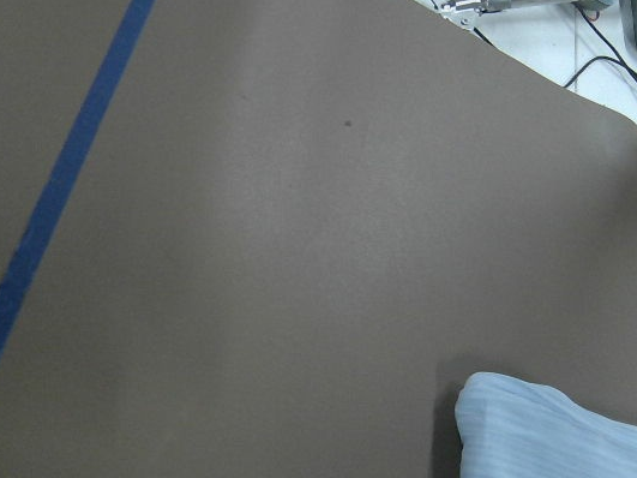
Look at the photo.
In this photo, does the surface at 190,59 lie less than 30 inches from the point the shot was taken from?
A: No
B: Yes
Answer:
B: Yes
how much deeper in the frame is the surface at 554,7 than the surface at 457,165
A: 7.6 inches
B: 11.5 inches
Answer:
B: 11.5 inches
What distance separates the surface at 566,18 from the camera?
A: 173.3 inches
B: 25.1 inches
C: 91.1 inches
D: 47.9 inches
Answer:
B: 25.1 inches
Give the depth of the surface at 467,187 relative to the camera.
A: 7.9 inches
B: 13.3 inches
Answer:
B: 13.3 inches
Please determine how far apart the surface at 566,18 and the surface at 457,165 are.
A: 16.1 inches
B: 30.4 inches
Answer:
A: 16.1 inches
